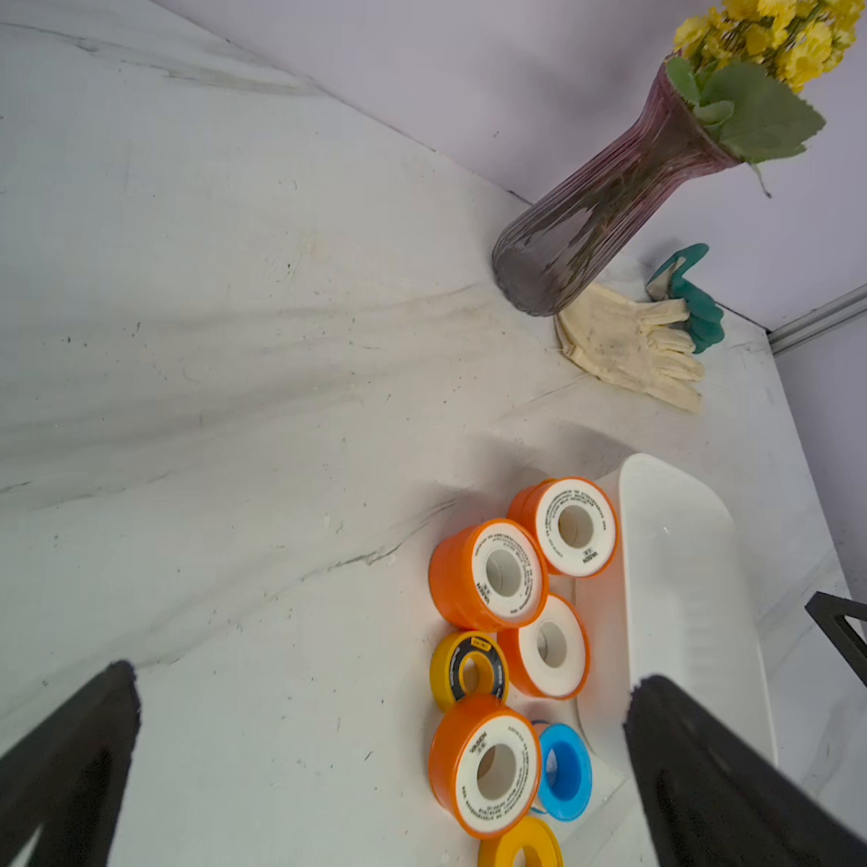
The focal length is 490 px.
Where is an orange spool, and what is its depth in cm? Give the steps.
Pixel: (485, 600)
Endpoints: (430, 591), (543, 564)
Size in the image = sqrt((543 - 430)^2 + (591 - 564)^2) = 116 px
Physical size: about 8.5 cm
Distance = focal length * physical size / size in the image = 490 * 8.5 / 116 = 35.9 cm
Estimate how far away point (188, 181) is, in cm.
38.8
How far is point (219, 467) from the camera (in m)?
0.322
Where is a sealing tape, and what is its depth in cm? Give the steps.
Pixel: (485, 751)
Endpoints: (442, 718), (528, 809)
Size in the image = sqrt((528 - 442)^2 + (809 - 718)^2) = 125 px
Physical size: about 7.6 cm
Distance = focal length * physical size / size in the image = 490 * 7.6 / 125 = 29.8 cm
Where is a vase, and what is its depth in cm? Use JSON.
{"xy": [558, 245], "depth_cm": 46.5}
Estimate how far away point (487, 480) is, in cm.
42.9
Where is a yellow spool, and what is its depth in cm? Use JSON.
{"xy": [466, 663], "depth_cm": 34.2}
